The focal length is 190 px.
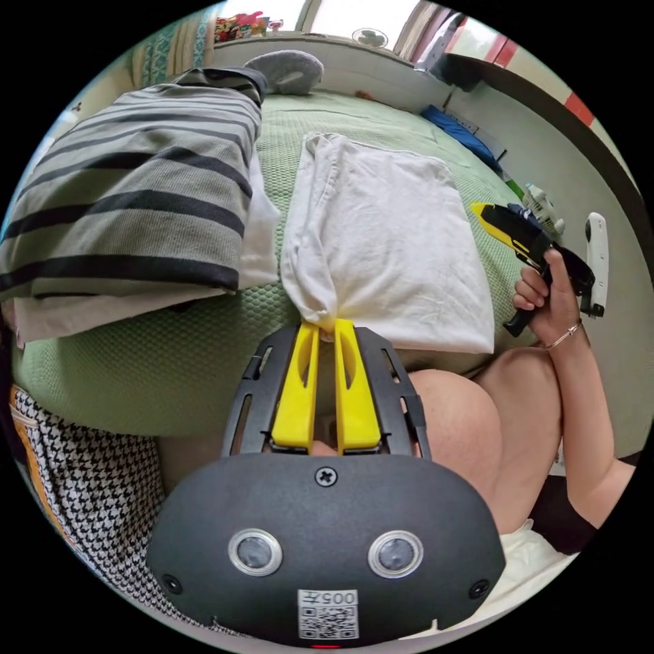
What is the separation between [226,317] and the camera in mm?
164

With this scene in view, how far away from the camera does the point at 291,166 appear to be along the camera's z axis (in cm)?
22.2

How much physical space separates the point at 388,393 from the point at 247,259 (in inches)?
4.92

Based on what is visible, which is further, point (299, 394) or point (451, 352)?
point (451, 352)

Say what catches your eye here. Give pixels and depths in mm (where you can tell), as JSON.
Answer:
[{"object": "houndstooth cloth", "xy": [82, 490]}, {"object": "green bed", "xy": [171, 355], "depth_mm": 144}, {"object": "white t-shirt", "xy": [381, 231]}]

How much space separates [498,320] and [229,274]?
337 mm

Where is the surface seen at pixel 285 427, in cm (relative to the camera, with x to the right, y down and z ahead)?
(-1.7, 3.7, 6.5)

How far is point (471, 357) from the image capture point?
21.8 cm

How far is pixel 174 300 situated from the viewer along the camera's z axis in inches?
3.94

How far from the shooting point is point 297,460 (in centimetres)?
4.9

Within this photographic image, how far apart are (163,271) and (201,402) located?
13.7 centimetres

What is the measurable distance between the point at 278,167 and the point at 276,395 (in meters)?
0.308

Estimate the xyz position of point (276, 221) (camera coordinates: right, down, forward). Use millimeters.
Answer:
(-45, -90, 141)

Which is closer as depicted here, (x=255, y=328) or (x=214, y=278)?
(x=214, y=278)

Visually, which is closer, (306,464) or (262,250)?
(306,464)

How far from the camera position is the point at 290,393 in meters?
0.077

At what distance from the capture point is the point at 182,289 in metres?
0.098

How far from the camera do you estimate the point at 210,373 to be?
6.10 inches
